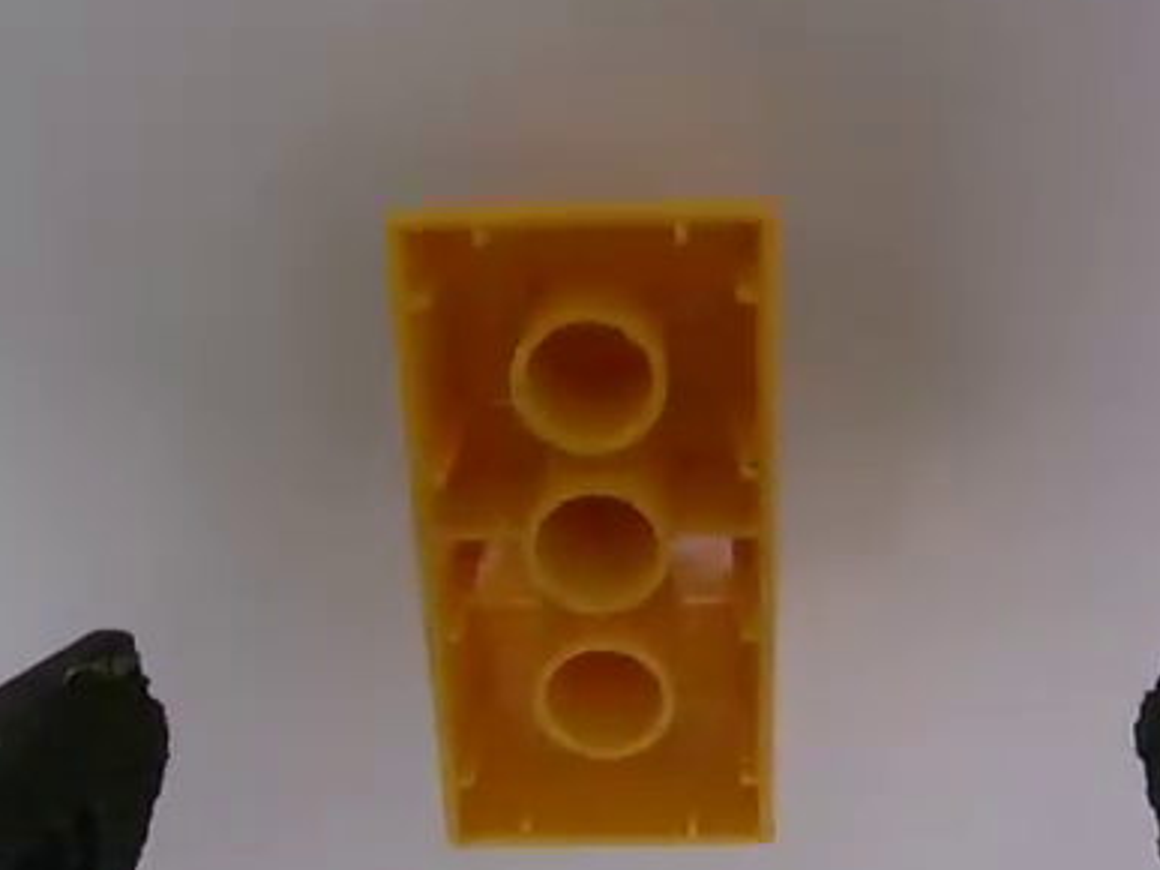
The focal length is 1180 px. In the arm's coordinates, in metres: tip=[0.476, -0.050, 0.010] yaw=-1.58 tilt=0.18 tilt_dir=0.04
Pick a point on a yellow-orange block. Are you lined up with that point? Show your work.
Yellow-orange block: pixel (585, 343)
Where the gripper would land: (646, 639)
Offset right in the image ≈ -0.005 m
Offset up in the image ≈ 0.027 m
Image right, in the arm's axes = (cos(yaw), sin(yaw)) = (cos(-1.58), sin(-1.58)) = (-0.009, -1.000)
Image up, in the arm's axes = (-sin(yaw), cos(yaw)) = (1.000, -0.009)
Move = offset right * image right + offset up * image up = -0.005 * (-0.009, -1.000) + 0.027 * (1.000, -0.009) = (0.027, 0.005) m
Goal = tip + move = (0.476, -0.050) + (0.027, 0.005) = (0.503, -0.045) m
Distance to move = sqrt(0.027^2 + 0.005^2) = 0.027 m
Lined up (within 0.02 m)? 0.027 >= 0.02, so no
